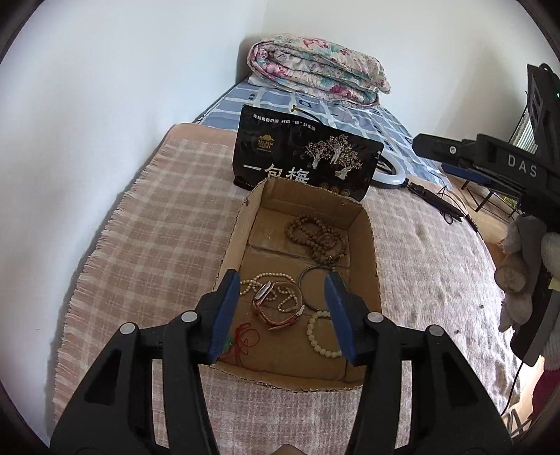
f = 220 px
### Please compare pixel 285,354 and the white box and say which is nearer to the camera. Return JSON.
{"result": null}

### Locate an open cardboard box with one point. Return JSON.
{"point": [369, 246]}

